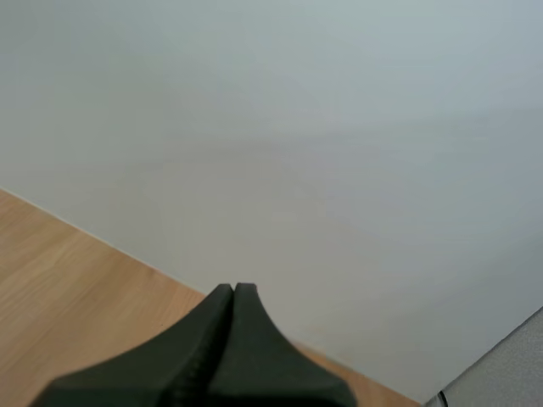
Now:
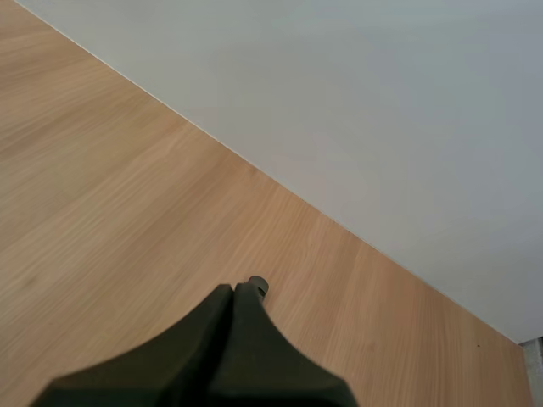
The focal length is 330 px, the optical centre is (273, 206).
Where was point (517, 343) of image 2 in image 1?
[422, 404]
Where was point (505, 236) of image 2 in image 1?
[385, 304]
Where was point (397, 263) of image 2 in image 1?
[304, 345]
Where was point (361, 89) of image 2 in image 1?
[243, 191]
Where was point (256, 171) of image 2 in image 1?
[154, 273]
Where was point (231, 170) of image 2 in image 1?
[126, 275]
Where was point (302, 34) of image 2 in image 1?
[186, 148]
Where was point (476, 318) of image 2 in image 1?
[383, 386]
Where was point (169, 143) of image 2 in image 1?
[55, 255]
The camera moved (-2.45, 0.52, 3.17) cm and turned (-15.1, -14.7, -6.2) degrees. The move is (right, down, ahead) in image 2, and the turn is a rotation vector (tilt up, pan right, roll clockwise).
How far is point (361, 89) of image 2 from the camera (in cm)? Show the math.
In image 1: (243, 191)
Lens distortion: small
Corrected for the turn = (243, 191) rotated by (15.1, 14.7, 6.2) degrees = (336, 101)
Parallax in x = 336 - 361 = -25 px
Pixels from centre = 336 - 273 = 63 px
Depth = (focal length × move right - pixels from centre × move ahead) / parallax = (330 × (-2.45) - 63 × 3.17) / (-25) = (-808.5 - 199.71) / (-25) = -1008.21 / (-25) = 40.3 cm
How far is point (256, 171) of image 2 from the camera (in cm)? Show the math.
In image 1: (154, 273)
Lens distortion: small
Corrected for the turn = (154, 273) rotated by (15.1, 14.7, 6.2) degrees = (243, 176)
Parallax in x = 243 - 256 = -13 px
Pixels from centre = 243 - 273 = -30 px
Depth = (focal length × move right - pixels from centre × move ahead) / parallax = (330 × (-2.45) - (-30) × 3.17) / (-13) = (-808.5 - (-95.1)) / (-13) = -713.4 / (-13) = 54.9 cm
